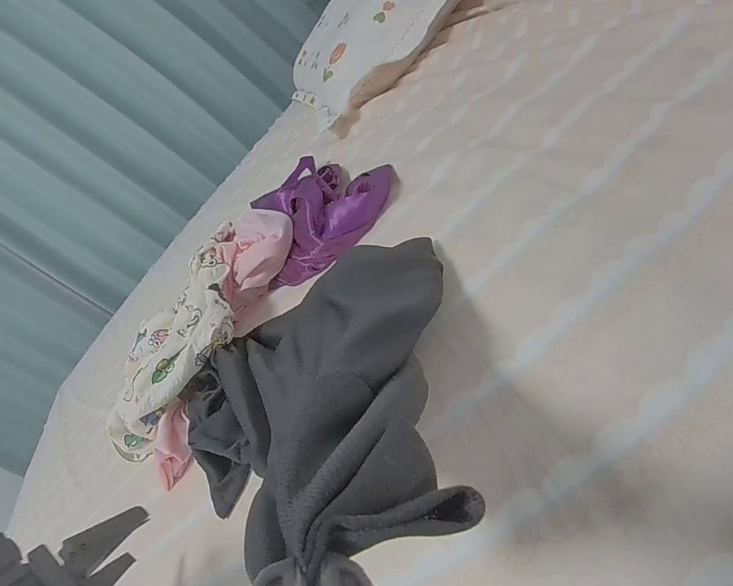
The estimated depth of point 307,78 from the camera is 987 millimeters.
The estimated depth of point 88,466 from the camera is 666 millimeters.
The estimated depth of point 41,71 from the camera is 1198 millimeters.
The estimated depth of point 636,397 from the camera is 190 millimeters.
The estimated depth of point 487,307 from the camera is 291 millimeters.
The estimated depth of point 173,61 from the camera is 1365 millimeters.
